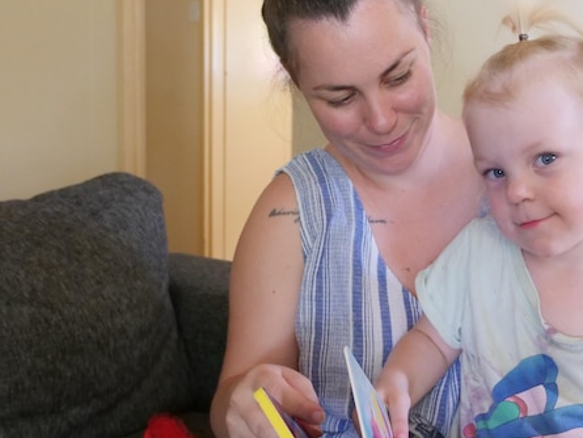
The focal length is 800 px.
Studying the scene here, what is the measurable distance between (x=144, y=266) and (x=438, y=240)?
846 millimetres

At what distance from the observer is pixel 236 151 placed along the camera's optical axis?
13.8 ft

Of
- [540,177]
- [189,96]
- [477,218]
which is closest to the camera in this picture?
[540,177]

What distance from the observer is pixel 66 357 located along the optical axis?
5.38ft

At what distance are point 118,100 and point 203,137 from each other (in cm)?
53

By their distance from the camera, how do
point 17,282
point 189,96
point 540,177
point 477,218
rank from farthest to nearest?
1. point 189,96
2. point 17,282
3. point 477,218
4. point 540,177

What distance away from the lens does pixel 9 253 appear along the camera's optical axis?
1.64 meters

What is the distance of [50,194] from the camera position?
6.17 feet

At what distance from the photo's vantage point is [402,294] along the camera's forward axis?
46.3 inches

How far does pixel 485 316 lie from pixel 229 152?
324 centimetres

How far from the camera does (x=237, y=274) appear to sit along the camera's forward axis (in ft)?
4.10

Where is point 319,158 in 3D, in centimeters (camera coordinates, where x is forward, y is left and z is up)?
(127, -4, 10)

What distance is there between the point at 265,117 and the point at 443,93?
84.0 inches

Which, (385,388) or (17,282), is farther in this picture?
(17,282)

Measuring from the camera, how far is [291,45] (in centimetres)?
114

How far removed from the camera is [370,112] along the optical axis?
1085mm

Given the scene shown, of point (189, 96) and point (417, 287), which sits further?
point (189, 96)

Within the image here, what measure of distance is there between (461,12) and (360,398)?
1.56m

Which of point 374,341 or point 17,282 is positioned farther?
point 17,282

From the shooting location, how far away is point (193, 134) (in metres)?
4.12

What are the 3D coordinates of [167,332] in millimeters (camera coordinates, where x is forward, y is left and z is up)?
(1887, 287, -263)

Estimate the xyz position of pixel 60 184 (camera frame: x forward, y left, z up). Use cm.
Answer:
(388, 109, 17)

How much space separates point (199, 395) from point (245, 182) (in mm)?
2414
